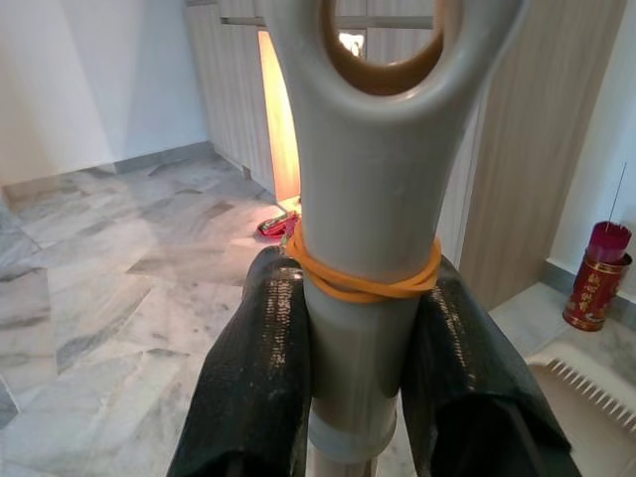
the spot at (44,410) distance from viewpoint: 38.1 in
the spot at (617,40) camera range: 37.1 in
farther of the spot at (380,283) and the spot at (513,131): the spot at (513,131)
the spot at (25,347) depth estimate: 45.1 in
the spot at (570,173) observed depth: 43.6 in
